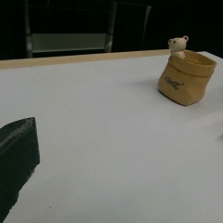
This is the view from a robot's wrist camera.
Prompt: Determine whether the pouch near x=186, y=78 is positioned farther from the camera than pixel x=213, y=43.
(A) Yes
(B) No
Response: (B)

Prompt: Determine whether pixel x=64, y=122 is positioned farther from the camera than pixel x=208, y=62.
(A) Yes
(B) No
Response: (B)

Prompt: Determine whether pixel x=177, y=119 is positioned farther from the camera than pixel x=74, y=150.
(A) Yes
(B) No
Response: (A)

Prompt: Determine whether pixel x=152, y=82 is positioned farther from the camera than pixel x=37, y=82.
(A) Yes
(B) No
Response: (A)

